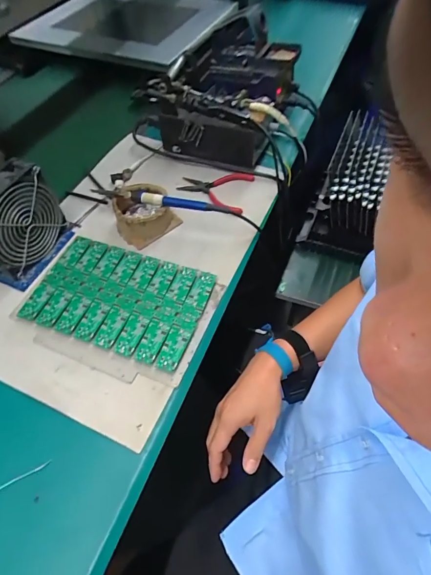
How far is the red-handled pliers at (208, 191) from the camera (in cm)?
58.1
